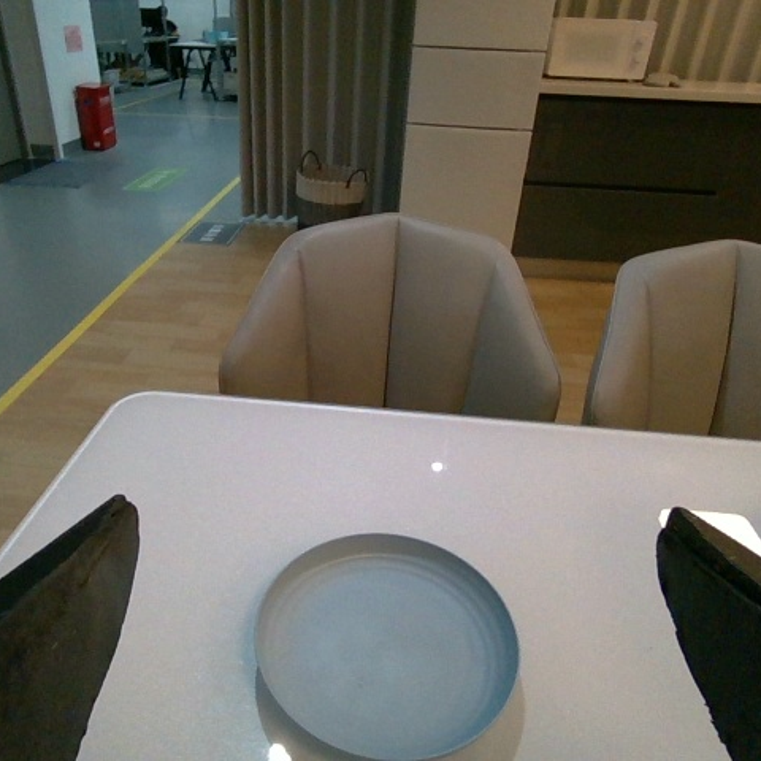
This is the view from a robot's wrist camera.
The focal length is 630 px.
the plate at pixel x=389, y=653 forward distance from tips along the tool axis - 23.8 cm
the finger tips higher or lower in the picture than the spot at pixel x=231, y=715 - higher
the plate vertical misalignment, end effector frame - down by 34.6 cm
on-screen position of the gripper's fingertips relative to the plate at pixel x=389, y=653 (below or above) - above
